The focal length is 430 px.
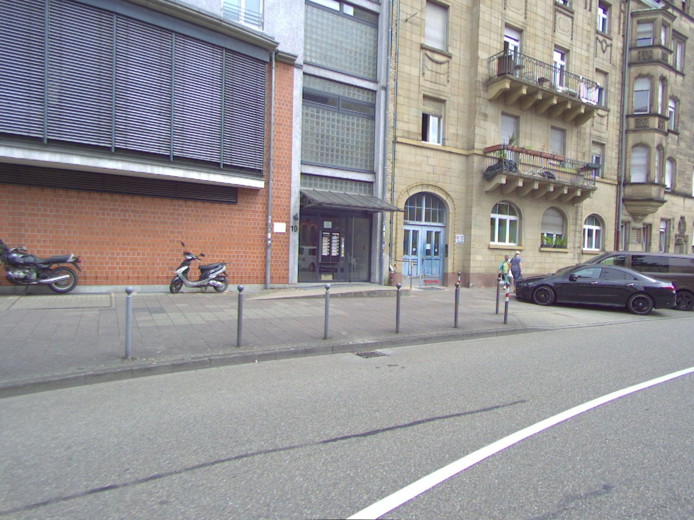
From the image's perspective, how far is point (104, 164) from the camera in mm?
10676

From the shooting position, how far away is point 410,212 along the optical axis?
1987 centimetres

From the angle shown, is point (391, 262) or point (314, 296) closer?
point (314, 296)

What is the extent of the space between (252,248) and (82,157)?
16.5ft

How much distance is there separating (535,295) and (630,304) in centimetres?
276

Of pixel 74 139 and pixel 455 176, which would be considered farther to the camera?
pixel 455 176

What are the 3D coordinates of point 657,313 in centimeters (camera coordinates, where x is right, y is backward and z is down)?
(957, -1295, 158)

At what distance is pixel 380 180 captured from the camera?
15.8 meters

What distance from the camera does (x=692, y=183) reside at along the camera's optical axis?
92.7 ft

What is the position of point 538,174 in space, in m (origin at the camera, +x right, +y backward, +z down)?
(8.11, -17.98, -3.46)

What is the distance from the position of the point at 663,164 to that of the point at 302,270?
24466 mm

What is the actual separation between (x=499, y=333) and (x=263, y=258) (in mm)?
7673

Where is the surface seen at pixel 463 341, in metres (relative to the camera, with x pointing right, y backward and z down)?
(2.23, -8.09, 1.50)

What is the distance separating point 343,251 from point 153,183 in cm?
655

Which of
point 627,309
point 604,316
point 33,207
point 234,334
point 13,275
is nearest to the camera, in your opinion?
point 234,334

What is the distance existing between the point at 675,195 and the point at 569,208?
38.8 ft

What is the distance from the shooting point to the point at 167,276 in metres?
12.3

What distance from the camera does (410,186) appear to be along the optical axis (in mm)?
16488

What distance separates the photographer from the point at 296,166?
1418 centimetres

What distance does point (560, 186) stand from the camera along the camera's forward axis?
1906cm

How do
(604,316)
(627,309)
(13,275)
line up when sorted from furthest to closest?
1. (627,309)
2. (604,316)
3. (13,275)

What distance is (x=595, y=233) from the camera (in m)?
23.2

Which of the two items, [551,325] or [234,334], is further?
[551,325]
